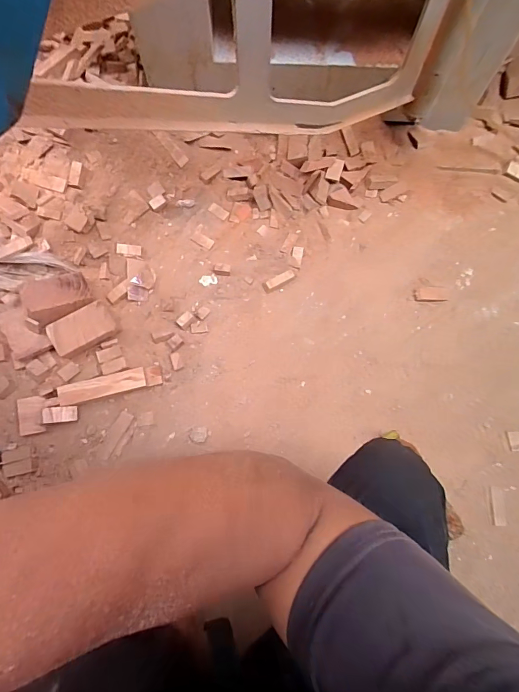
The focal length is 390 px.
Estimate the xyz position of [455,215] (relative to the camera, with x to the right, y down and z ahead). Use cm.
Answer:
(47.5, -31.6, 94.0)

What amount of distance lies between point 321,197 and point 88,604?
37.49 inches

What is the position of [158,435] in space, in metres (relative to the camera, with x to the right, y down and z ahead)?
(-0.213, 0.188, 0.830)

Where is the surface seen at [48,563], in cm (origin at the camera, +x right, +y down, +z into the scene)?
(-7.4, 7.7, 14.0)

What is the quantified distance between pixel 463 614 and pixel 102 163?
1.005 m

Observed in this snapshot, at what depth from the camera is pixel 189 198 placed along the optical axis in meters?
0.977

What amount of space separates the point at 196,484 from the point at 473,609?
158 millimetres

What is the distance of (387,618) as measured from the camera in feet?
0.641

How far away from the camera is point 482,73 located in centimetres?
78.9

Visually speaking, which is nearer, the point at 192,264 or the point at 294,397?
the point at 294,397

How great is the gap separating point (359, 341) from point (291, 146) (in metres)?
0.503

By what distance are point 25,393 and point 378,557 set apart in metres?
0.863

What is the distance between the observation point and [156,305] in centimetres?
91.1

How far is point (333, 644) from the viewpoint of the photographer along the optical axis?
0.199m

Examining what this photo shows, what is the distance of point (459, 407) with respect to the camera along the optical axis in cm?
82.7

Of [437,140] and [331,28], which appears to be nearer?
[331,28]

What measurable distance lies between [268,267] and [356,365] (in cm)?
31.1

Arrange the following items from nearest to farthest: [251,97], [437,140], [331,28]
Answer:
[251,97] < [331,28] < [437,140]

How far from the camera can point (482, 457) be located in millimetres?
800

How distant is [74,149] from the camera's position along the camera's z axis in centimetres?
87.4

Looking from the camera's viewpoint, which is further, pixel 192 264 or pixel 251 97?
pixel 192 264

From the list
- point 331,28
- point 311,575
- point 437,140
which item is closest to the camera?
point 311,575

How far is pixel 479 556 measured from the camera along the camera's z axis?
2.464 ft
